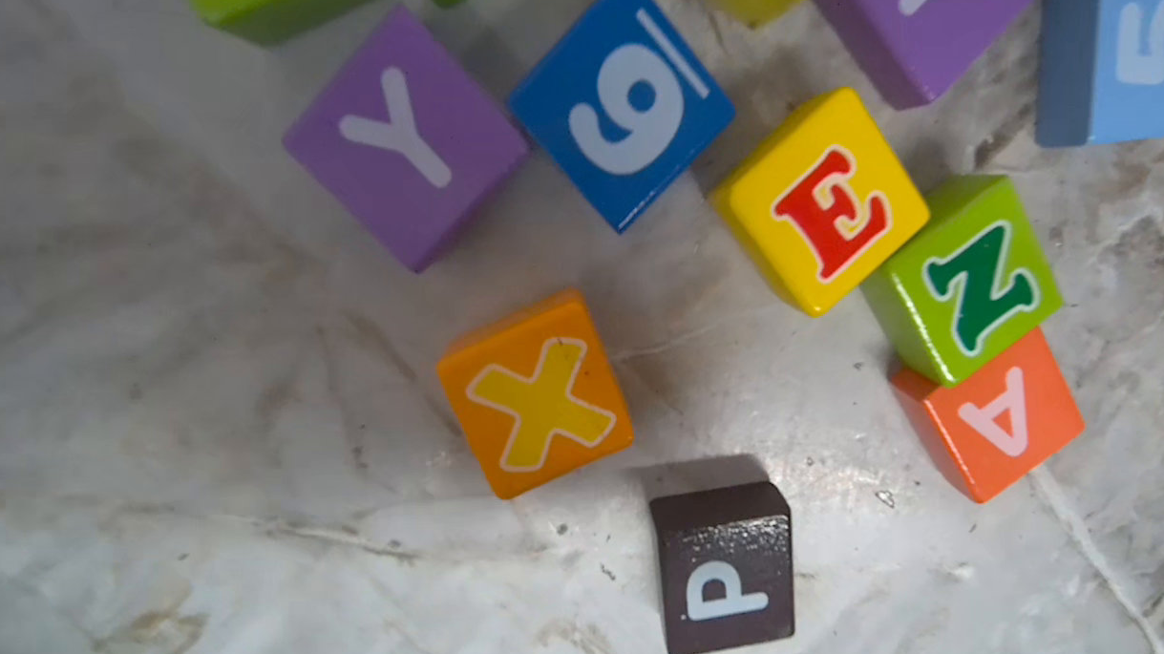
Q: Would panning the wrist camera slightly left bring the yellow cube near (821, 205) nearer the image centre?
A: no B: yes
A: A: no
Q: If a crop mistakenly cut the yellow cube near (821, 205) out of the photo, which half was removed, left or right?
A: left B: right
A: B: right
